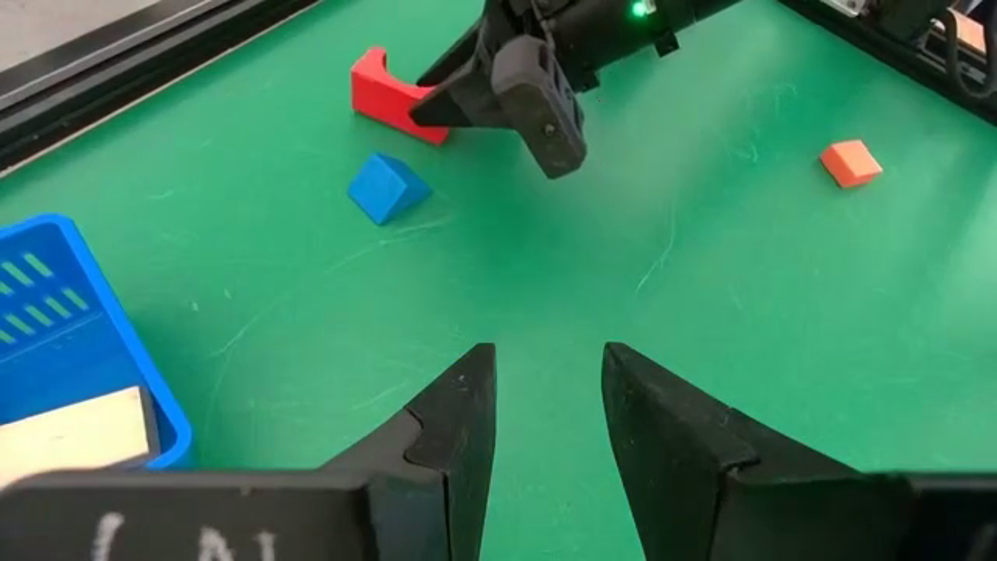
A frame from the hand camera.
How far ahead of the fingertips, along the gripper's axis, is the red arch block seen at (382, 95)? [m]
0.222 m
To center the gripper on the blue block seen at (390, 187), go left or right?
left
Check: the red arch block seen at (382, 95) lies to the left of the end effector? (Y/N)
Y
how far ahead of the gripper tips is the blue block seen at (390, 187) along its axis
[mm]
182 mm
